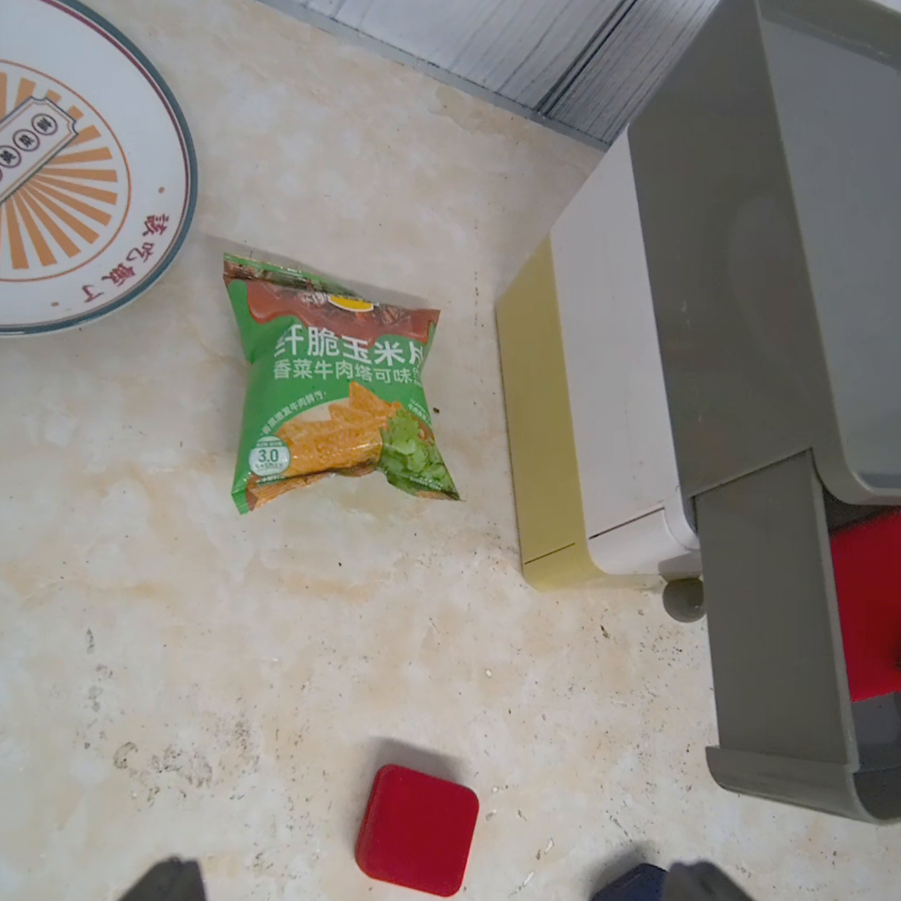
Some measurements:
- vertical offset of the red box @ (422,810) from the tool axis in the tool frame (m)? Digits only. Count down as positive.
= 0.175
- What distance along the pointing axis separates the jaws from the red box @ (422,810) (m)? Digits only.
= 0.161
